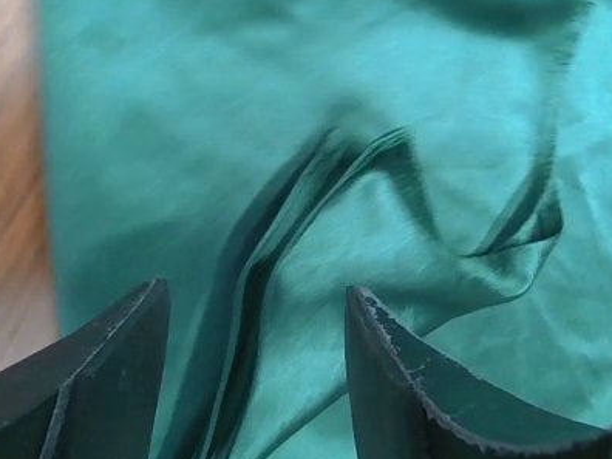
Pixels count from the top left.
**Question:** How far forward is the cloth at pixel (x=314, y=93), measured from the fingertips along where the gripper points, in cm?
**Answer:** Approximately 7.8 cm.

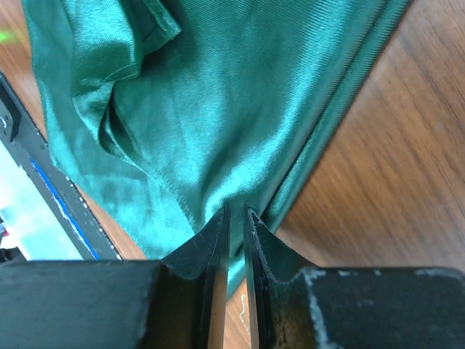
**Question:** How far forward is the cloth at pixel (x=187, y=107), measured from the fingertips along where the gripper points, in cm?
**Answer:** Approximately 4.4 cm.

